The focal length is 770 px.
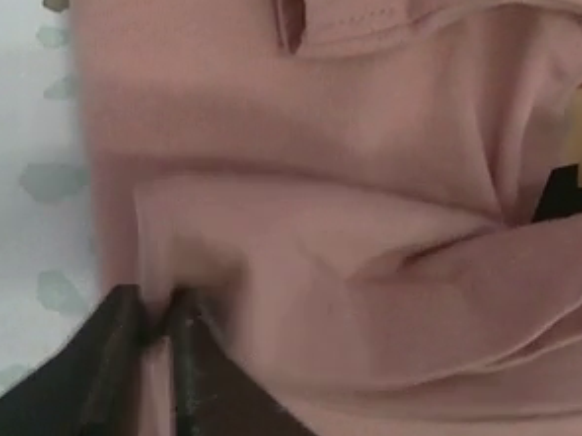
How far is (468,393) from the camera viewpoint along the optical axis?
0.183 metres

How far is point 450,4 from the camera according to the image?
0.568ft

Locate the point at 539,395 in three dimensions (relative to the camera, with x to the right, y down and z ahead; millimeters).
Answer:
(57, 41, 188)

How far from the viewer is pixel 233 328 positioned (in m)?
0.162

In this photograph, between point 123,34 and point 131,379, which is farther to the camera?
point 123,34

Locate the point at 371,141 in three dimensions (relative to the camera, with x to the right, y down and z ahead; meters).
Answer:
(0.019, -0.019, 0.187)

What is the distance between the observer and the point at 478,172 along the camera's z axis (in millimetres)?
195

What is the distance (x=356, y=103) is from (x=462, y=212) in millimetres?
37

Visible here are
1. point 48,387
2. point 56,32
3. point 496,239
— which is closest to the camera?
point 48,387

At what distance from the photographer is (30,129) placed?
168mm

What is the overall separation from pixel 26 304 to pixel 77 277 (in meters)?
0.014

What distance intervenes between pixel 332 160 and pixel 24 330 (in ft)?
0.280

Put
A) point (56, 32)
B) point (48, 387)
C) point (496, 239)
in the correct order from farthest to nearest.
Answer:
point (496, 239) > point (56, 32) > point (48, 387)

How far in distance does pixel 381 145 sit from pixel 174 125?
0.165 ft

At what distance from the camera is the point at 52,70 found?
0.166 m

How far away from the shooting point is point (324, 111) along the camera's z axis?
182 mm

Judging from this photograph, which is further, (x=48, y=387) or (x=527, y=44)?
(x=527, y=44)

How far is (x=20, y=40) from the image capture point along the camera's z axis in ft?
0.529

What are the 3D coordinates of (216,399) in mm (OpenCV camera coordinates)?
(-9, 21, 91)

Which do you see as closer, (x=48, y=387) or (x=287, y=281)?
(x=48, y=387)

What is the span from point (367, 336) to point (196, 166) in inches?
2.14

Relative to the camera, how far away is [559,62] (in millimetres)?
190
